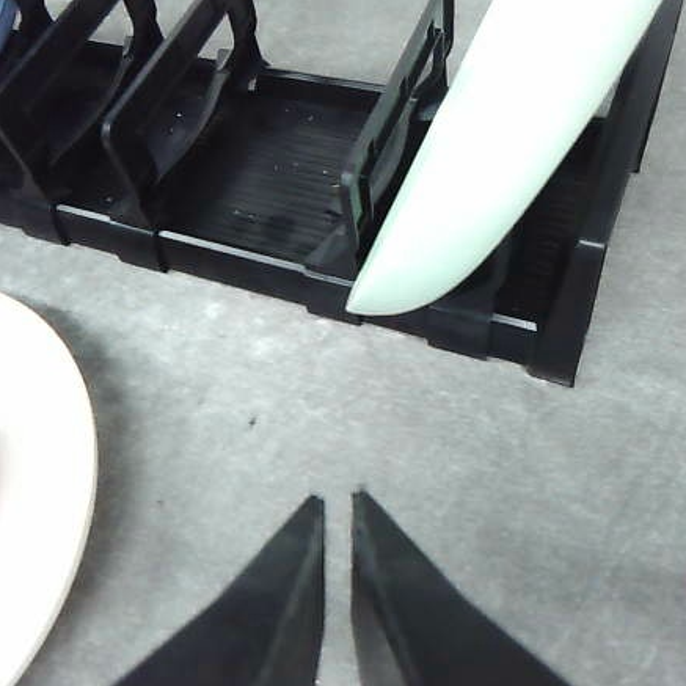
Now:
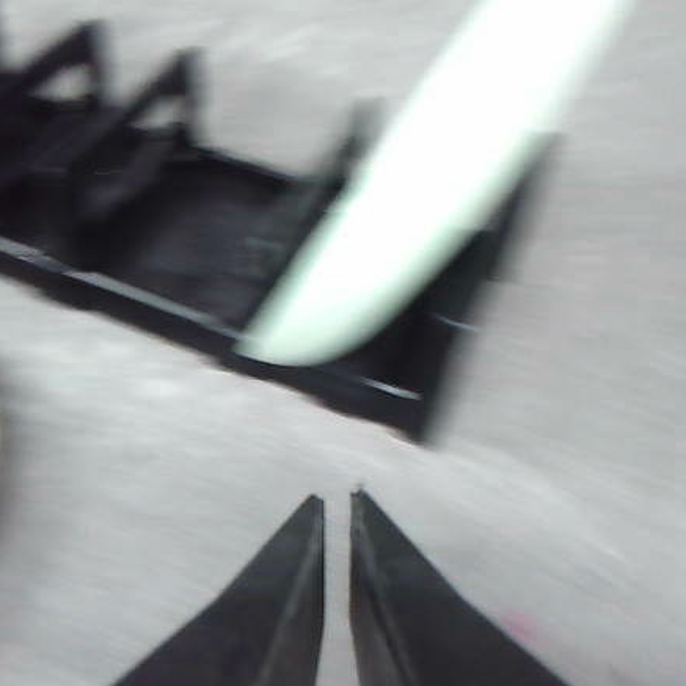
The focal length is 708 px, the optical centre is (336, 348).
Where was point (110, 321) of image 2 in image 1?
[197, 279]
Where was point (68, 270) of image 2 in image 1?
[144, 232]
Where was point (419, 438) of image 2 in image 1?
[554, 372]
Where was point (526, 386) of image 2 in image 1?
[675, 295]
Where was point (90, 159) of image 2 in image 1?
[148, 106]
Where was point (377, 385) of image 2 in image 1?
[495, 318]
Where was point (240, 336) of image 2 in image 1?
[337, 281]
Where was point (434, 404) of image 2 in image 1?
[569, 333]
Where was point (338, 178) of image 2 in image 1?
[424, 80]
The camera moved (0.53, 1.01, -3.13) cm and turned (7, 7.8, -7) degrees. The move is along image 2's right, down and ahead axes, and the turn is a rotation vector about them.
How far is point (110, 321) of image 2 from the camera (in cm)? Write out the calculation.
Same point in image 1: (197, 279)
Lens distortion: small
Corrected for the turn = (197, 279) rotated by (-7, -7.8, 7) degrees = (99, 342)
Disparity in y = 342 - 321 = 21 px
Pixels from centre = 342 - 348 = -6 px
Depth = (focal length * move down - pixels from centre * move ahead) / disparity = (708 * 1.01 - (-6) * (-3.13)) / 21 = (715.08 - 18.78) / 21 = 696.3 / 21 = 33.2 cm
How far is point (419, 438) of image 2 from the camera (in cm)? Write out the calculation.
Same point in image 1: (554, 372)
Lens distortion: small
Corrected for the turn = (554, 372) rotated by (-7, -7.8, 7) degrees = (445, 477)
Disparity in y = 477 - 438 = 39 px
Pixels from centre = 477 - 348 = 129 px
Depth = (focal length * move down - pixels from centre * move ahead) / disparity = (708 * 1.01 - 129 * (-3.13)) / 39 = (715.08 - (-403.77)) / 39 = 1118.85 / 39 = 28.7 cm
